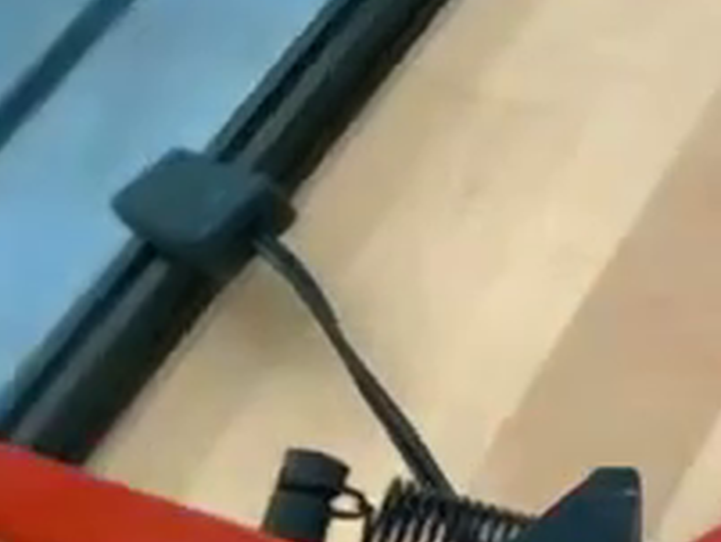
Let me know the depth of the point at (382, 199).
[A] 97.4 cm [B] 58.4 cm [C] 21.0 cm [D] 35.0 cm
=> [D]
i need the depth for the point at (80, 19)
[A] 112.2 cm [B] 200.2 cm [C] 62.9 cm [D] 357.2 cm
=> [B]
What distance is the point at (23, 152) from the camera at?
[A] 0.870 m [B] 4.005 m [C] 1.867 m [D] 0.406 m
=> [C]
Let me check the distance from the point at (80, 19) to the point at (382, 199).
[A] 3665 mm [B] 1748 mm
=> [B]
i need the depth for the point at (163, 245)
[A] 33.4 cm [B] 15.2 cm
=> [A]
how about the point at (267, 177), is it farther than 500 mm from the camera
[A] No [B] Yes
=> [A]
